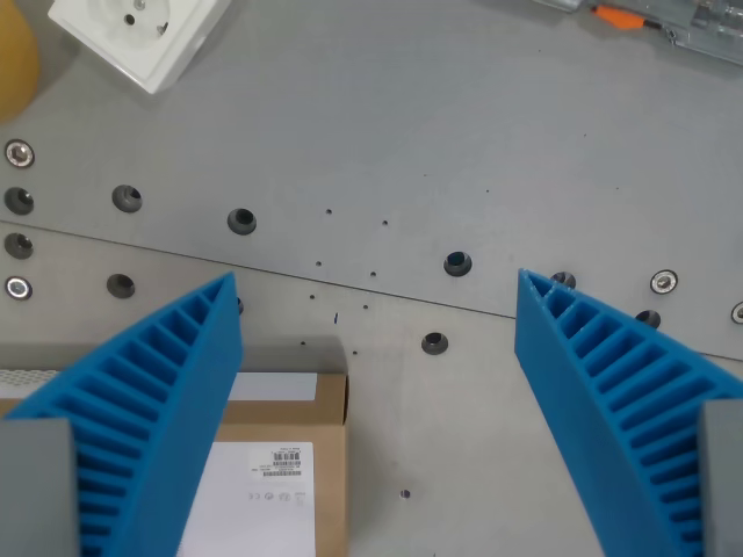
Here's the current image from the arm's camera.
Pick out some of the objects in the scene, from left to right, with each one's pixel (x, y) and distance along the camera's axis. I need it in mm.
1. yellow round object: [19, 53], 376 mm
2. white power socket: [152, 42], 356 mm
3. brown cardboard box: [320, 421], 436 mm

